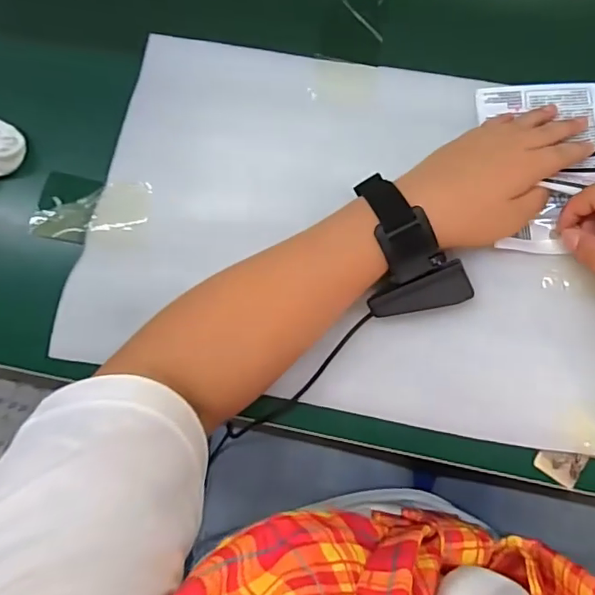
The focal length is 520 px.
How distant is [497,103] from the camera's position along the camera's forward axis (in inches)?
14.70

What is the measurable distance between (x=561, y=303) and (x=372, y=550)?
20.0 cm

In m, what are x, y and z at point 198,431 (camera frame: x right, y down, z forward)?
(-0.051, 0.074, 0.332)

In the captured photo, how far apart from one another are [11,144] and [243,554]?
373mm

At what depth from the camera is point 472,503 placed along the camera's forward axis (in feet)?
1.645

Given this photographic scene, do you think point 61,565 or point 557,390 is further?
point 557,390

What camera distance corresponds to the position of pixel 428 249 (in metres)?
0.335

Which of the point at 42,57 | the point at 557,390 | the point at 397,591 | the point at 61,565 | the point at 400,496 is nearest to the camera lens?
the point at 61,565

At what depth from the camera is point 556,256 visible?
341 mm

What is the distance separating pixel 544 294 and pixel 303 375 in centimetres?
18.0

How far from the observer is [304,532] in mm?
298

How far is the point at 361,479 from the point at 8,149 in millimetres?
427

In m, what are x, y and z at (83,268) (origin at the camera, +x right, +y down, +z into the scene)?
(-0.153, -0.028, 0.431)

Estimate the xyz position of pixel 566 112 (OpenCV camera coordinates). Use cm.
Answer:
(21.4, -14.7, 35.9)

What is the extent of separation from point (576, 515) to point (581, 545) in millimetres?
24

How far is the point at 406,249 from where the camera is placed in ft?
1.106

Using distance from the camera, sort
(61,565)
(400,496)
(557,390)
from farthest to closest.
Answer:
1. (400,496)
2. (557,390)
3. (61,565)

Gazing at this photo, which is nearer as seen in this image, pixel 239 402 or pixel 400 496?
pixel 239 402

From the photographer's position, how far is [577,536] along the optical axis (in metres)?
0.466

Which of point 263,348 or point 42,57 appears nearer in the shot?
point 263,348

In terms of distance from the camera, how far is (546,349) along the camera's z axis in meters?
0.343

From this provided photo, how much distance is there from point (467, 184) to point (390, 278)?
8.1 centimetres

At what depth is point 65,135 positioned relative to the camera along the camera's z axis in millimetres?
652
